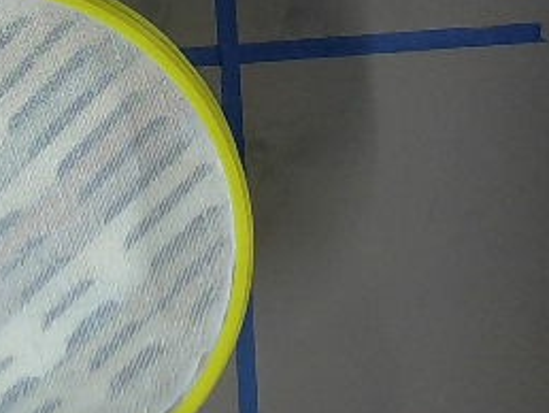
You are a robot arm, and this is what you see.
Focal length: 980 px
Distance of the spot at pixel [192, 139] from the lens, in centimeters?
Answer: about 40.5 centimeters
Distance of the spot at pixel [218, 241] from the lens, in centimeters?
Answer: about 41.4 centimeters
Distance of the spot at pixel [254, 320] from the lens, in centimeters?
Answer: about 52.0 centimeters
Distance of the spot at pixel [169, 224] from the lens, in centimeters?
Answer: about 41.3 centimeters
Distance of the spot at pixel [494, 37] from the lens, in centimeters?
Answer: about 49.4 centimeters
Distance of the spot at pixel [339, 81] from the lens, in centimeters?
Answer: about 49.4 centimeters
